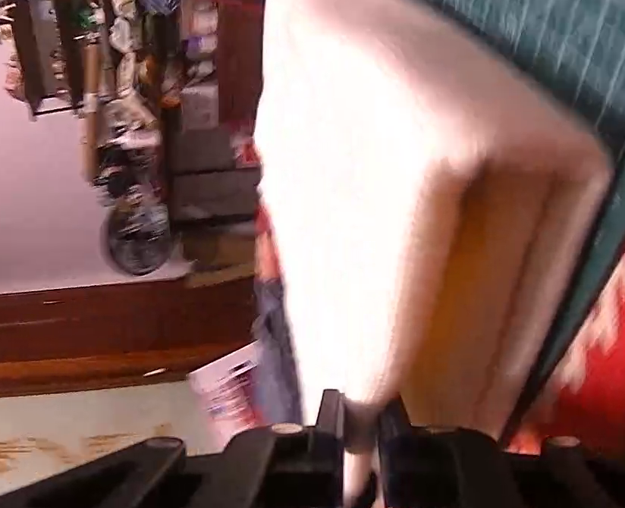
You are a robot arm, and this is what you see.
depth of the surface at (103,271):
291 cm
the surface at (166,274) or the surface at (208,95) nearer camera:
The surface at (208,95)
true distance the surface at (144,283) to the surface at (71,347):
56 cm
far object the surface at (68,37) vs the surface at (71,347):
The surface at (71,347)
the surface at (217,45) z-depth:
180 cm
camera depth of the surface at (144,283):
301 cm
